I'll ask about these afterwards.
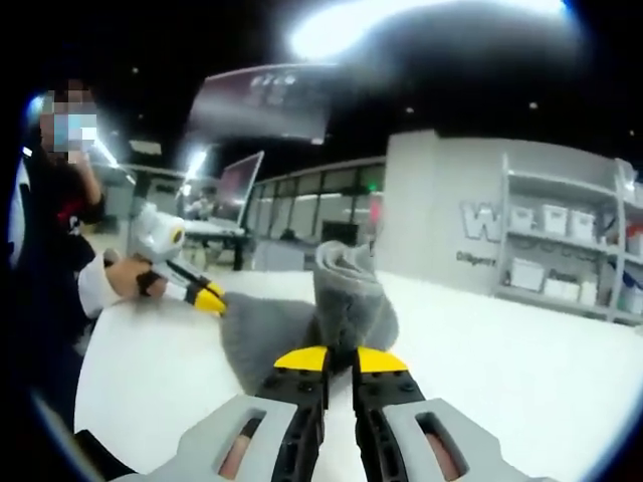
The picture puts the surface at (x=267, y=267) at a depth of 2.59 metres.
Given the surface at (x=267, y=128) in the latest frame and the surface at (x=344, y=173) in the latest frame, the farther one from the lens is the surface at (x=344, y=173) in the latest frame.
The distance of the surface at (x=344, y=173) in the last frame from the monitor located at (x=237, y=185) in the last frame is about 3.84 metres.
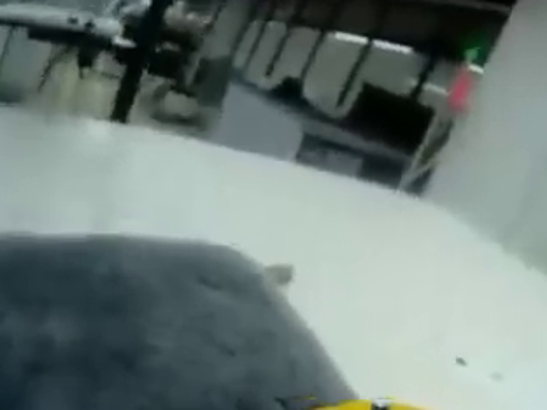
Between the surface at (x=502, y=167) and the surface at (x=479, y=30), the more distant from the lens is the surface at (x=479, y=30).
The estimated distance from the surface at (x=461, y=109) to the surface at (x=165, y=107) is 3.06 metres.
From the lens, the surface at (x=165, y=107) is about 3.98 metres away.
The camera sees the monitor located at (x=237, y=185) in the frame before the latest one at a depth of 0.62 metres.
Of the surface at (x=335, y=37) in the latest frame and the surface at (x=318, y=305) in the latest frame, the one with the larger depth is the surface at (x=335, y=37) in the latest frame.
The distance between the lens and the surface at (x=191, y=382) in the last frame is 0.11 metres.
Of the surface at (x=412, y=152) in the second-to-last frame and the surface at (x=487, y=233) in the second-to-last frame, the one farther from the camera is the surface at (x=412, y=152) in the second-to-last frame.
